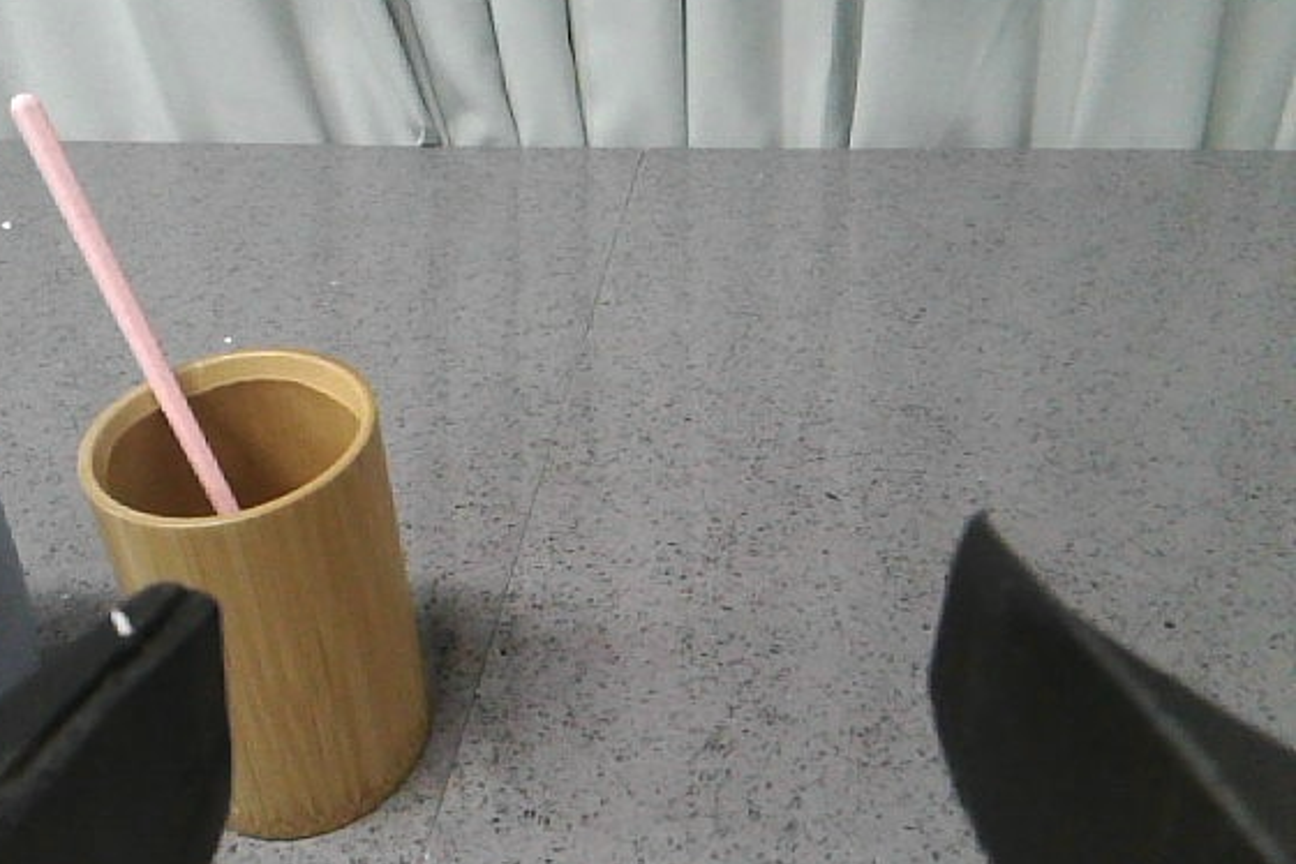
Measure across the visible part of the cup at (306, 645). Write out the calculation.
Actual size ≈ 15.0 cm
Edges: (197, 361), (369, 809)
Size in the image = √((369 - 197)² + (809 - 361)²) = 480 px
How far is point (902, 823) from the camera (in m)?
0.346
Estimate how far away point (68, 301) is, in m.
0.661
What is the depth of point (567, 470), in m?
0.499
